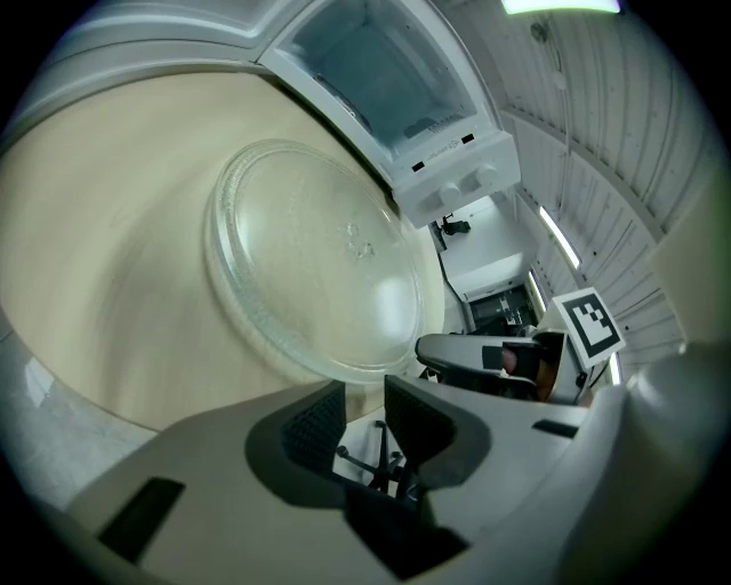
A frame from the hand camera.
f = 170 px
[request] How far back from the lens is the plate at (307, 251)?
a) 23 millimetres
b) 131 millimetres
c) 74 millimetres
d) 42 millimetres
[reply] b) 131 millimetres
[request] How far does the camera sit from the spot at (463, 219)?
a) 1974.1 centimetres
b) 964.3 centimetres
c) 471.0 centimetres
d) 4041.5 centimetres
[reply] c) 471.0 centimetres
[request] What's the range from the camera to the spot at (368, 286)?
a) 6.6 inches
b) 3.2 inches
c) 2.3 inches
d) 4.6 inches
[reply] a) 6.6 inches
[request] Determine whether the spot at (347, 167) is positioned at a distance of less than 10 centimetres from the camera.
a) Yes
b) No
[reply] b) No
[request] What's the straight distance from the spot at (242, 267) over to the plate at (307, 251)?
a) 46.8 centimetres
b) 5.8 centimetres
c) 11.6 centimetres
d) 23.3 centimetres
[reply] b) 5.8 centimetres
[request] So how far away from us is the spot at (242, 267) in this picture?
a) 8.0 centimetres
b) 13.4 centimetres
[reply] a) 8.0 centimetres
